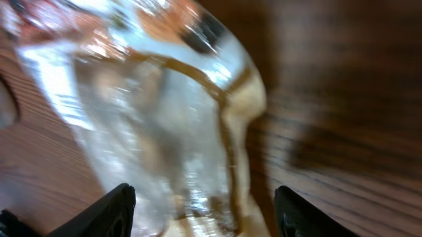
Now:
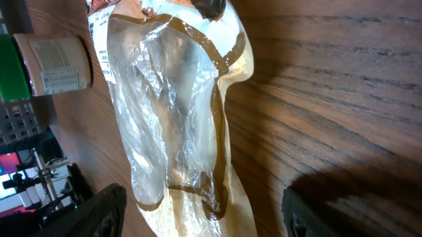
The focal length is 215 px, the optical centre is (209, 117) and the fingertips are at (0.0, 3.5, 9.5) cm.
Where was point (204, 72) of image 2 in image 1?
[202, 107]
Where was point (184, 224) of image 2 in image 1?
out of view
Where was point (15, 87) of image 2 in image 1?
out of view
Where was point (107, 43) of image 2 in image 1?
[77, 89]
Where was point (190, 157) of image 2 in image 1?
[194, 184]
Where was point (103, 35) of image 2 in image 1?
[60, 77]
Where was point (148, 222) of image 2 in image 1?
out of view
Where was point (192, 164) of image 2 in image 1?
[198, 191]
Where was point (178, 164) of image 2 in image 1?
[181, 194]
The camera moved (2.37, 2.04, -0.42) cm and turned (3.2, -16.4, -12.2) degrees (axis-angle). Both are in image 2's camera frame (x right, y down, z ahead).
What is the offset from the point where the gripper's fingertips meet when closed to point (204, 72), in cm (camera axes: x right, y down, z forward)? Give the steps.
Same point in image 1: (202, 107)
Lens distortion: small
Without the rotation = (202, 107) rotated by (-3.2, 16.4, 12.2) degrees = (265, 124)
Shift in x = 265 - 204 = 61 px
Pixels from centre = 265 - 209 = 56 px
Depth = (focal length * move right - pixels from centre * move ahead) / shift = (215 * 2.37 - 56 * (-0.42)) / 61 = (509.55 - (-23.52)) / 61 = 533.07 / 61 = 8.7 cm
Right of the camera = (x - centre x) * depth / focal length = (204 - 209) * 8.7 / 215 = -0.2 cm
Down from the camera = (y - centre y) * depth / focal length = (72 - 117) * 8.7 / 215 = -1.8 cm
From the fingertips = (right, down, depth) - fingertips = (-0.2, -1.8, 8.7) - (0.0, 3.5, 9.5) = (-0.2, -5.3, -0.8) cm
If I closed now, would that point be between the fingertips? no
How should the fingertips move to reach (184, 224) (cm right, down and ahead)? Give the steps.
Same point in image 1: out of view, so can't triangulate
Estimated depth ≈ 11.8 cm
Right of the camera = (x - centre x) * depth / focal length = (184 - 209) * 11.8 / 215 = -1.4 cm
Down from the camera = (y - centre y) * depth / focal length = (224 - 117) * 11.8 / 215 = 5.9 cm
From the fingertips = (right, down, depth) - fingertips = (-1.4, 5.9, 11.8) - (0.0, 3.5, 9.5) = (-1.4, 2.4, 2.3) cm
If I closed now, would that point be between the fingertips? no
